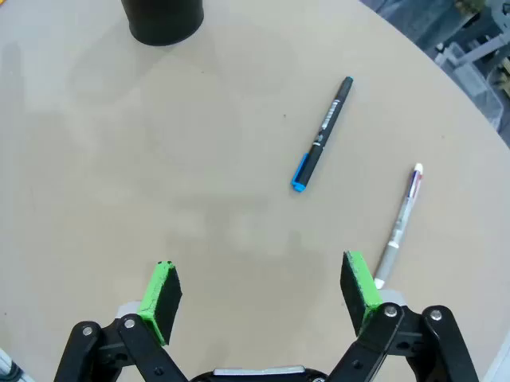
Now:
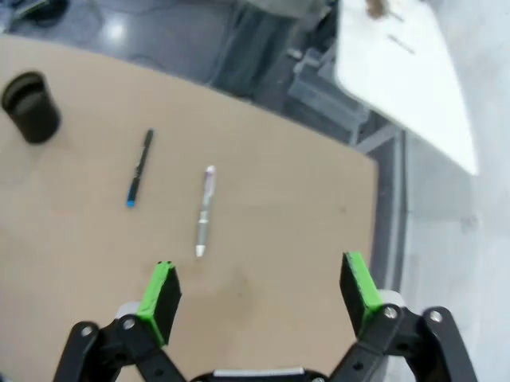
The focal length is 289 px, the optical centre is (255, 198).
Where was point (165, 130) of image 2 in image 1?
[366, 87]
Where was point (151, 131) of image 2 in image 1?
[348, 81]
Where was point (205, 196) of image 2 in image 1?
[406, 208]
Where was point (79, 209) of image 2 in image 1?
[206, 172]
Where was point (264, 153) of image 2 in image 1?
[472, 166]
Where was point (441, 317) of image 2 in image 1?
on the gripper
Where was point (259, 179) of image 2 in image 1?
[463, 201]
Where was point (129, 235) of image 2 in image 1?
[284, 238]
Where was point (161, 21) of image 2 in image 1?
out of view
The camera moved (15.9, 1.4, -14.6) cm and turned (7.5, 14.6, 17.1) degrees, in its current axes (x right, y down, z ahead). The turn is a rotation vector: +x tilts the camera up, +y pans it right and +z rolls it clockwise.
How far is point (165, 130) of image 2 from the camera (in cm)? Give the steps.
In image 1: (366, 87)
Lens distortion: too large to triangulate
Estimated depth ≈ 45.5 cm
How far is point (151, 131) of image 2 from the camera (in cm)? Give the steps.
In image 1: (348, 81)
Lens distortion: too large to triangulate
Estimated depth ≈ 43.9 cm
